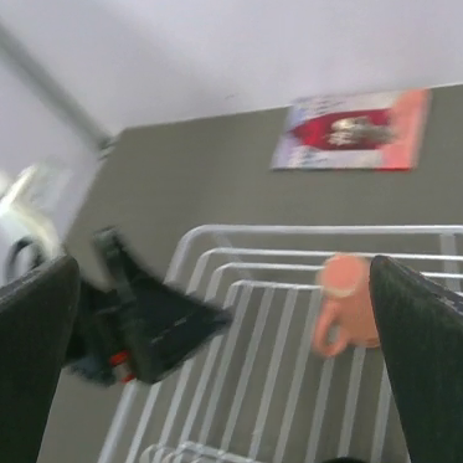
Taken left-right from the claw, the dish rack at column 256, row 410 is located 2.6 centimeters to the right.
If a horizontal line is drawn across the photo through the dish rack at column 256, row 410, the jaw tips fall above it.
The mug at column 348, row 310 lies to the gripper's right.
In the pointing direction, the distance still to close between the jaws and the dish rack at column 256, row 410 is 8.0 centimeters.
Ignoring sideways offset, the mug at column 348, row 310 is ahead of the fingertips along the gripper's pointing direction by 12.4 centimeters.
